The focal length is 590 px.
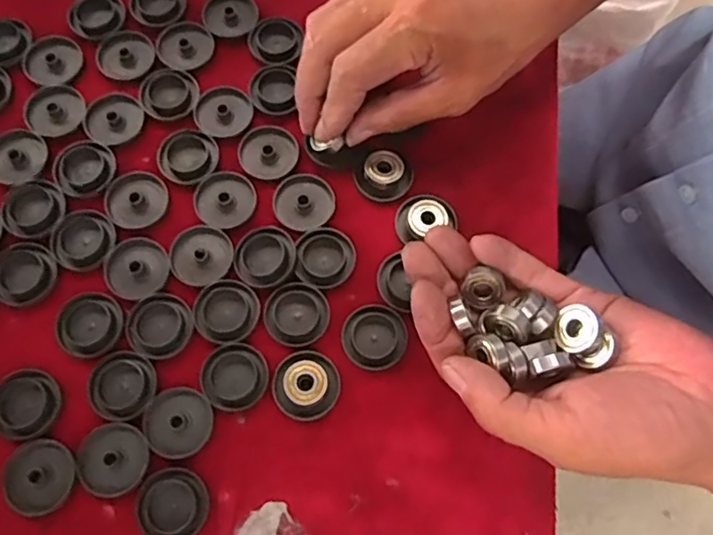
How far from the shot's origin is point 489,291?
28.8 cm

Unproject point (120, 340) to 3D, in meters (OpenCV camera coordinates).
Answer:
(-0.120, 0.037, 0.301)

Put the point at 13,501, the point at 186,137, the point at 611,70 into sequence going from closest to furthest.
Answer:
the point at 13,501 < the point at 186,137 < the point at 611,70

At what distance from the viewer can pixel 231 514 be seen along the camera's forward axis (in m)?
0.281

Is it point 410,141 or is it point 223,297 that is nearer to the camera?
point 223,297

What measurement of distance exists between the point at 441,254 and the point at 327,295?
6.8cm

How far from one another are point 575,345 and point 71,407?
0.791ft

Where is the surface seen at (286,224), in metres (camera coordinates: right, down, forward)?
(-0.038, -0.023, 0.324)

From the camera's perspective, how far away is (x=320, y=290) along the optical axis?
1.030 feet

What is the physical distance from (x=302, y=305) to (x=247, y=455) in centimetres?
8.0

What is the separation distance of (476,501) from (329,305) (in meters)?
0.121

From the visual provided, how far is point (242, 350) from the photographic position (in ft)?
0.988

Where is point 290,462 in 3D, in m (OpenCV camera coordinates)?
(-0.032, 0.095, 0.289)

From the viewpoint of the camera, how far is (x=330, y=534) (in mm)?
281

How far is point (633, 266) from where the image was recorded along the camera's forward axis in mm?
413

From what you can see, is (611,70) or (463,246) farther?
(611,70)

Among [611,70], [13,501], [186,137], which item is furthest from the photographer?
[611,70]

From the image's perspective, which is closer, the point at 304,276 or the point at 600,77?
the point at 304,276

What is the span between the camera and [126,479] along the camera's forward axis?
281mm

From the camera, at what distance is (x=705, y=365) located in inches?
9.43

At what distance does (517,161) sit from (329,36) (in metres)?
0.131

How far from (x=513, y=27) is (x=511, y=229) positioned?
10.4 centimetres

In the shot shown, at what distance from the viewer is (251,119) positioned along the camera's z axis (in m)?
0.343
